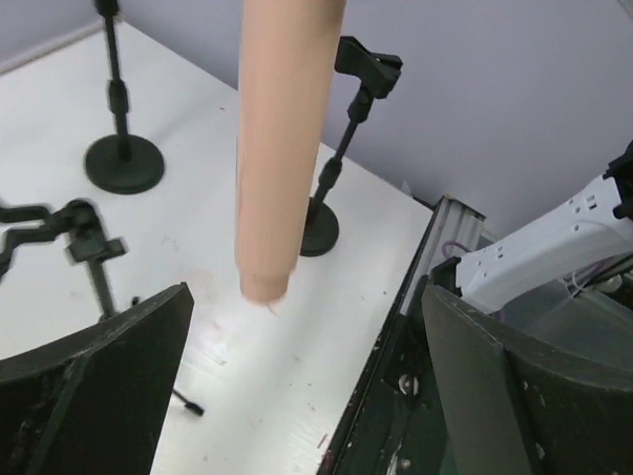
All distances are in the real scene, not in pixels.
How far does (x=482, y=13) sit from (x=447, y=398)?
1.985ft

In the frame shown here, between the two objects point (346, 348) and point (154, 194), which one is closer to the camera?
point (346, 348)

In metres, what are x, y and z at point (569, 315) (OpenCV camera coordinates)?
(0.453, 0.140, 0.719)

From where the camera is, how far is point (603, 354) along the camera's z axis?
691mm

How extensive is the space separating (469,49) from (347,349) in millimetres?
471

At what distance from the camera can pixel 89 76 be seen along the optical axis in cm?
69.9

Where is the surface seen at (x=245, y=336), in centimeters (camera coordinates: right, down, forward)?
(-9.2, 12.8, 53.0)

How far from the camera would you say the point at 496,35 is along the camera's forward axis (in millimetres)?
578

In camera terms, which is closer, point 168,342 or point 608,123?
point 168,342

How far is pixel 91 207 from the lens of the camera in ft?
0.731

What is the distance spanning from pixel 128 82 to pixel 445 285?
0.622 meters

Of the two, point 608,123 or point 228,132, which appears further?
point 228,132

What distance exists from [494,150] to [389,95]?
0.663 feet

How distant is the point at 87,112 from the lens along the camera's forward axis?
0.653 m

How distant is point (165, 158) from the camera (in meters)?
0.649

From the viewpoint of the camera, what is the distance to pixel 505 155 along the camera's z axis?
688mm

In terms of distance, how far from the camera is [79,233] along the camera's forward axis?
215 mm

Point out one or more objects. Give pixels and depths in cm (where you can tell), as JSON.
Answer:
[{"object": "peach microphone", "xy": [274, 145]}, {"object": "counter", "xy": [249, 387], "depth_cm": 49.7}]
